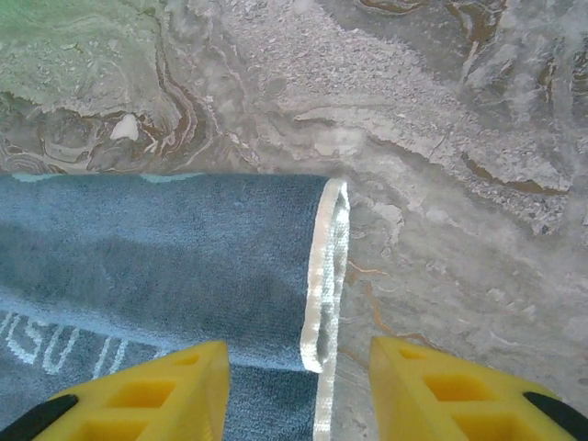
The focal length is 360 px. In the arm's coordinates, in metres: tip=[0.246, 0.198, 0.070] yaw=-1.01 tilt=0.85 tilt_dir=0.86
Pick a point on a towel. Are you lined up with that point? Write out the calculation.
Towel: pixel (127, 270)
Spot straight below the gripper: (329, 355)
Gap right in the image ≈ -0.091 m
Gap up in the image ≈ 0.037 m
Image right, in the arm's axes = (cos(yaw), sin(yaw)) = (cos(-1.01), sin(-1.01)) = (0.532, -0.847)
Image up, in the arm's axes = (-sin(yaw), cos(yaw)) = (0.847, 0.532)
Move = gap right · image right + gap up · image up = -0.091 · (0.532, -0.847) + 0.037 · (0.847, 0.532) = (-0.017, 0.097) m
New position = tip + move = (0.246, 0.198) + (-0.017, 0.097) = (0.229, 0.295) m
Length of the move = √((-0.017)² + 0.097²) = 0.098 m
Lined up (within 0.02 m)? 0.098 ≥ 0.02, so no
